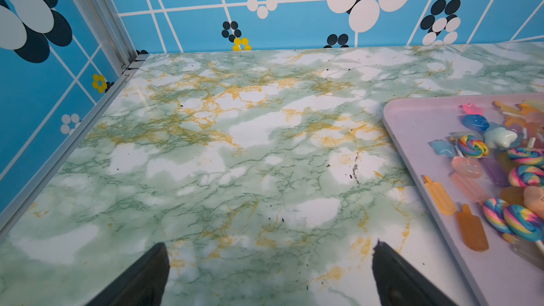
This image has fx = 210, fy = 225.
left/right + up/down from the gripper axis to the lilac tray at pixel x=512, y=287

The in-plane displacement from the gripper axis to the lilac tray at pixel x=512, y=287 amounts to 17.4 centimeters right and 7.0 centimeters down.

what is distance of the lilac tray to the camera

The distance between the camera and the lilac tray comes out to 14.8 centimeters.

